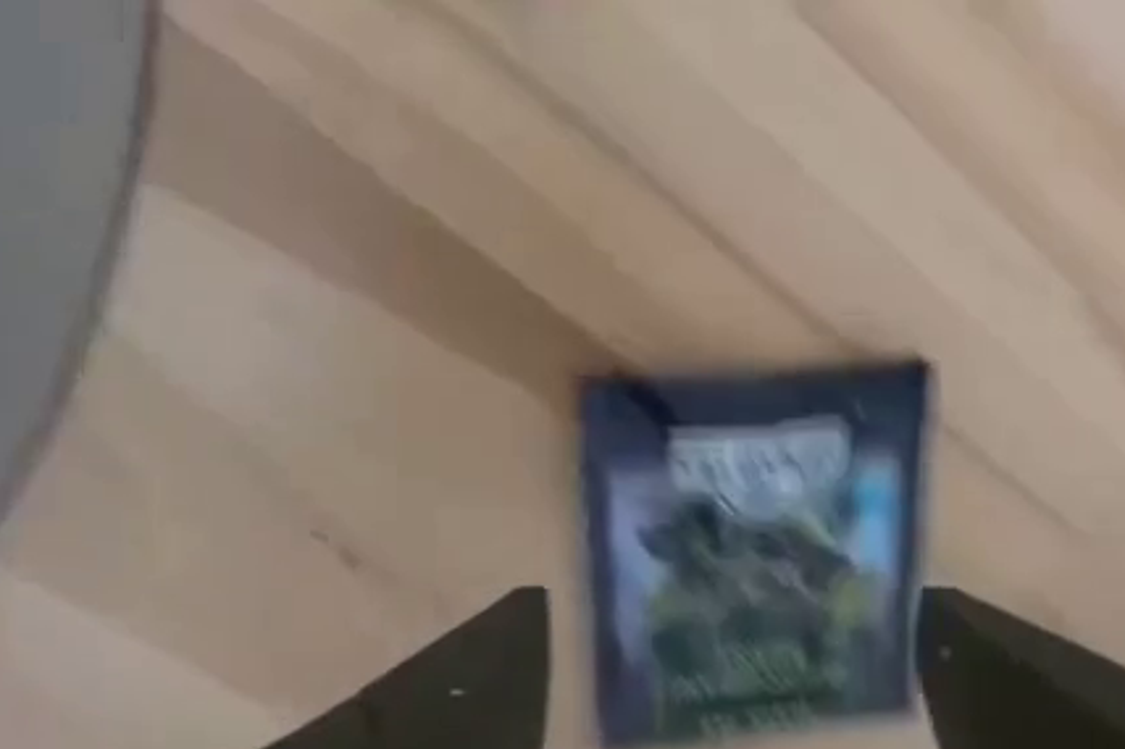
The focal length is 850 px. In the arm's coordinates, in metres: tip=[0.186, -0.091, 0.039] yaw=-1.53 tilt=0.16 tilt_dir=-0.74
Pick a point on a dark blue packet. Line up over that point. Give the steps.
Dark blue packet: at (755, 558)
Where the gripper would land: (692, 517)
Error right in the image ≈ 0.013 m
Error up in the image ≈ -0.009 m
Image right, in the arm's axes = (cos(yaw), sin(yaw)) = (cos(-1.53), sin(-1.53)) = (0.041, -0.999)
Image up, in the arm's axes = (-sin(yaw), cos(yaw)) = (0.999, 0.041)
Move = error right * image right + error up * image up = 0.013 * (0.041, -0.999) + (-0.009) * (0.999, 0.041) = (-0.008, -0.013) m
Target = tip + move = (0.186, -0.091) + (-0.008, -0.013) = (0.178, -0.104) m
Length of the move = sqrt((-0.008)^2 + (-0.013)^2) = 0.015 m
Lined up already (within 0.02 m)? 0.015 < 0.02, so yes
